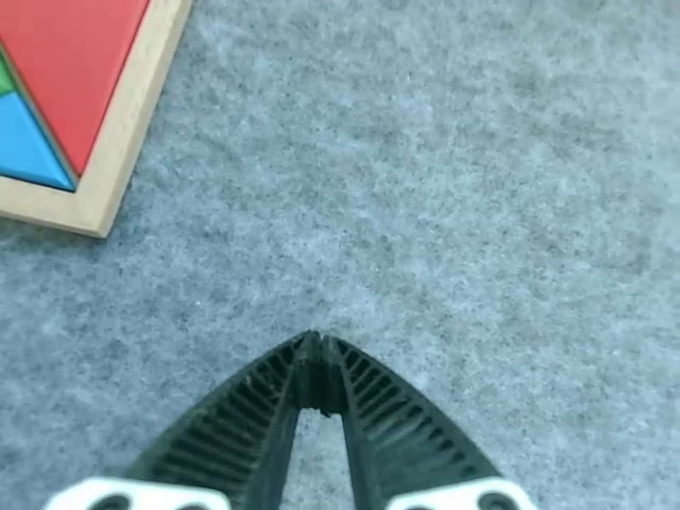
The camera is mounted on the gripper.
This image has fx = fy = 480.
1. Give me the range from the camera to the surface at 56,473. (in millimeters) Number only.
127
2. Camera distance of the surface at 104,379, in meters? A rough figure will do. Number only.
0.13
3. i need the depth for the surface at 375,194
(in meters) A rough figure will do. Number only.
0.16
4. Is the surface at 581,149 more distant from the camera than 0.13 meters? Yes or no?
Yes
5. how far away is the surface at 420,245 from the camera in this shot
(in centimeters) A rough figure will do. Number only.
16
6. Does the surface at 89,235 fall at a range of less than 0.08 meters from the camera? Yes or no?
No
